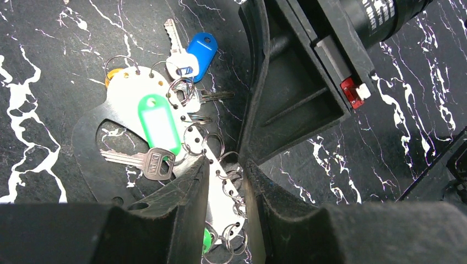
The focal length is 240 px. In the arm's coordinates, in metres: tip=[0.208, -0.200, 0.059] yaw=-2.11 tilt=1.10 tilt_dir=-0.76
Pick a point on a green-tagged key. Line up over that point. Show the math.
Green-tagged key: pixel (155, 113)
Where the gripper would land: (203, 165)
Error right in the picture ≈ -0.040 m
Error up in the picture ≈ 0.036 m
Picture right, in the arm's axes = (cos(yaw), sin(yaw)) = (cos(-2.11), sin(-2.11)) = (-0.513, -0.858)
Picture up, in the arm's axes = (-sin(yaw), cos(yaw)) = (0.858, -0.513)
Move = error right × picture right + error up × picture up = -0.040 × (-0.513, -0.858) + 0.036 × (0.858, -0.513) = (0.051, 0.016) m
Target = tip + move = (0.208, -0.200) + (0.051, 0.016) = (0.259, -0.184) m
Length of the move = √(0.051² + 0.016²) = 0.053 m
Lined up before moving (within 0.02 m)? 0.053 ≥ 0.02, so no
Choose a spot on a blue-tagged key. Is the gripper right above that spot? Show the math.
Blue-tagged key: pixel (203, 44)
Where the gripper would land: (203, 165)
Error right in the picture ≈ -0.004 m
Error up in the picture ≈ 0.100 m
Picture right, in the arm's axes = (cos(yaw), sin(yaw)) = (cos(-2.11), sin(-2.11)) = (-0.513, -0.858)
Picture up, in the arm's axes = (-sin(yaw), cos(yaw)) = (0.858, -0.513)
Move = error right × picture right + error up × picture up = -0.004 × (-0.513, -0.858) + 0.100 × (0.858, -0.513) = (0.088, -0.048) m
Target = tip + move = (0.208, -0.200) + (0.088, -0.048) = (0.296, -0.248) m
Length of the move = √(0.088² + (-0.048)²) = 0.100 m
Lined up (within 0.02 m)? 0.100 ≥ 0.02, so no
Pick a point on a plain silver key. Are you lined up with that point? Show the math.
Plain silver key: pixel (148, 161)
Where the gripper would land: (203, 165)
Error right in the picture ≈ -0.042 m
Error up in the picture ≈ 0.002 m
Picture right, in the arm's axes = (cos(yaw), sin(yaw)) = (cos(-2.11), sin(-2.11)) = (-0.513, -0.858)
Picture up, in the arm's axes = (-sin(yaw), cos(yaw)) = (0.858, -0.513)
Move = error right × picture right + error up × picture up = -0.042 × (-0.513, -0.858) + 0.002 × (0.858, -0.513) = (0.023, 0.035) m
Target = tip + move = (0.208, -0.200) + (0.023, 0.035) = (0.231, -0.165) m
Length of the move = √(0.023² + 0.035²) = 0.042 m
Lined up (within 0.02 m)? 0.042 ≥ 0.02, so no
